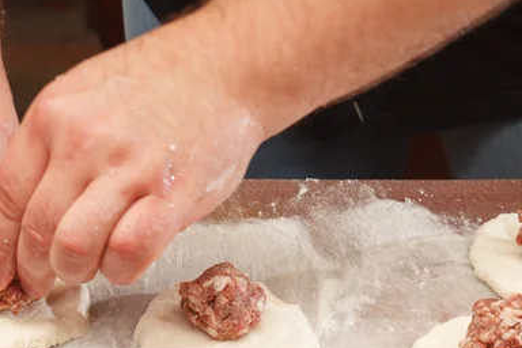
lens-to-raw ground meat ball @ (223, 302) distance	0.734 meters.
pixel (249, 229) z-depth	0.832 meters.
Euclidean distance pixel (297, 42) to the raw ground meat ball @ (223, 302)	0.135 meters.
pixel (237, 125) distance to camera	0.695 meters.
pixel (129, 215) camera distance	0.678 meters.
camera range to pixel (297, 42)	0.696 meters.
